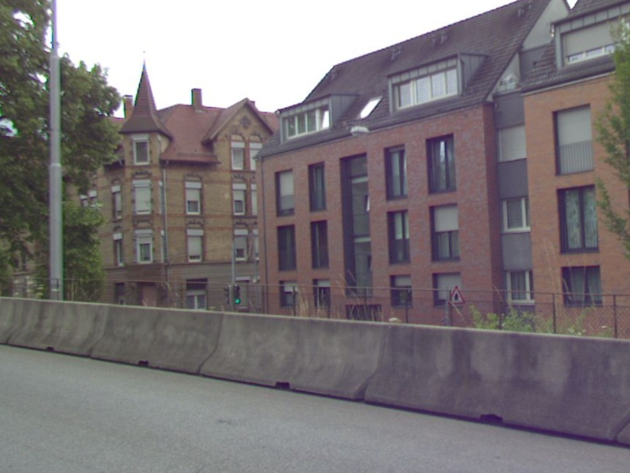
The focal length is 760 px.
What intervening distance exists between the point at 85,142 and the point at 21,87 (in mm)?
3512

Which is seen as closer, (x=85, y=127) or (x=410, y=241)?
(x=85, y=127)

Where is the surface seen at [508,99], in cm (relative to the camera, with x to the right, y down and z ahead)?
(756, -519, 2888)

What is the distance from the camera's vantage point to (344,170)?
3634 centimetres

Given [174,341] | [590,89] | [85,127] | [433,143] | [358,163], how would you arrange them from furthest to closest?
1. [358,163]
2. [433,143]
3. [85,127]
4. [590,89]
5. [174,341]

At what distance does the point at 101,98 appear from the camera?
27526 millimetres

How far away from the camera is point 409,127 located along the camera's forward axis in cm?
3226

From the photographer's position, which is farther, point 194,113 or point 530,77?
point 194,113

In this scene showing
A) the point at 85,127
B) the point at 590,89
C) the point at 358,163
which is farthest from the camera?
the point at 358,163

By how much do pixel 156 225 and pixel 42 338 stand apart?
38.8m

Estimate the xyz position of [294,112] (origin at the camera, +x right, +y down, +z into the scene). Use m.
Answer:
(-0.95, -6.25, 40.24)

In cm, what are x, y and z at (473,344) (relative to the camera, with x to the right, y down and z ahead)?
(625, 414, 2957)

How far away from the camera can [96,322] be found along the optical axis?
41.6 feet

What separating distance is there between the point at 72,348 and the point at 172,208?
4093 cm

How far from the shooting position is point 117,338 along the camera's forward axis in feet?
39.3

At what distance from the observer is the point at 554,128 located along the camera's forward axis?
87.0ft

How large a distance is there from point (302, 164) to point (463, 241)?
11365mm

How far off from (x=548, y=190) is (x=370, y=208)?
9652 mm

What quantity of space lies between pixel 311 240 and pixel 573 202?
15.0 meters

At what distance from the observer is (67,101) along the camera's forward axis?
2536 cm

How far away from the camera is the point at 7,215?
25198 mm

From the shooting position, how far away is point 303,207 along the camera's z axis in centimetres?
3845

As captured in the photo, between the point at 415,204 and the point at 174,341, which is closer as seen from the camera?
the point at 174,341
